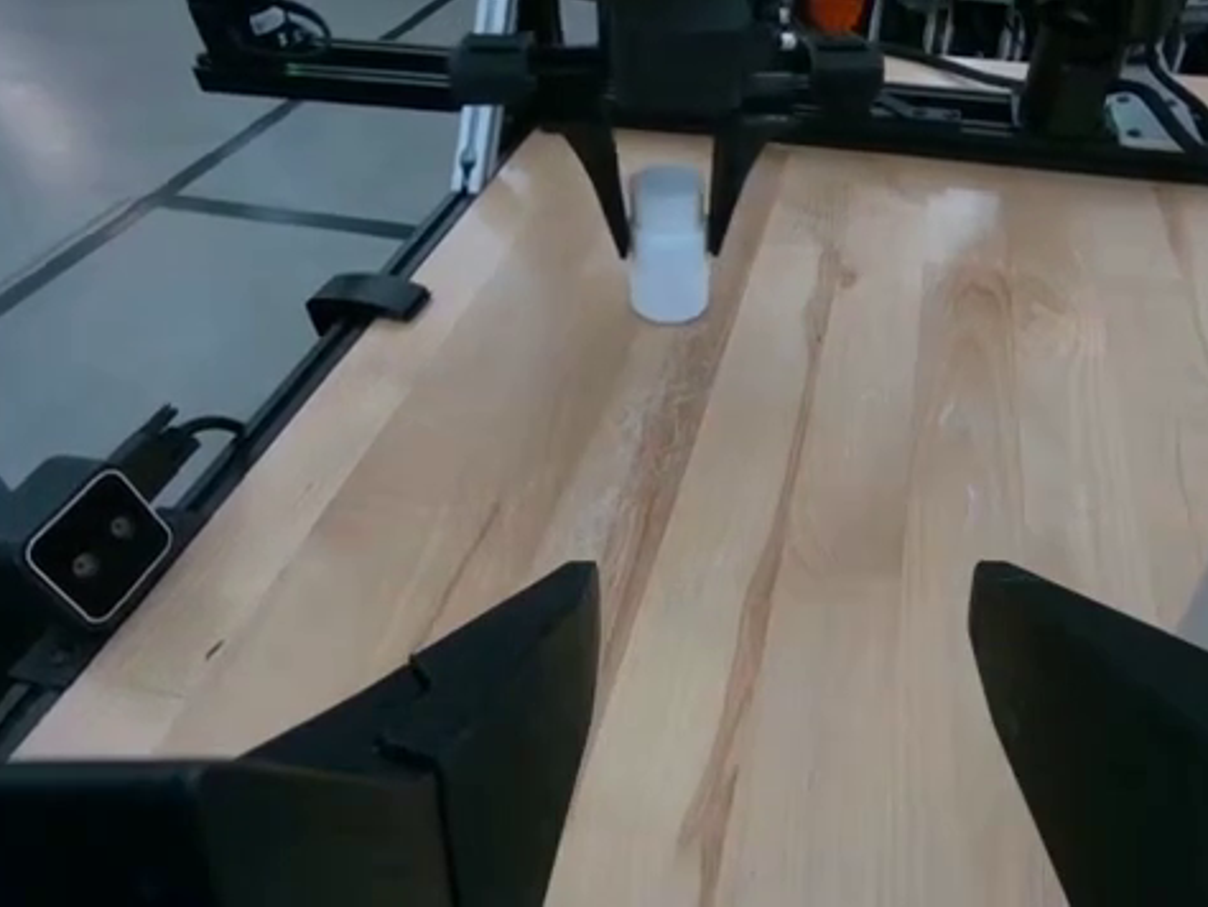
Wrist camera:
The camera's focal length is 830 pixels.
Prompt: Grasp planning: width of the white cap near (x=666, y=184)?
A. 0.07 meters
B. 0.03 meters
Response: B.

Prompt: Determine the length of the white cap near (x=666, y=184).
A. 0.16 meters
B. 0.08 meters
Response: B.

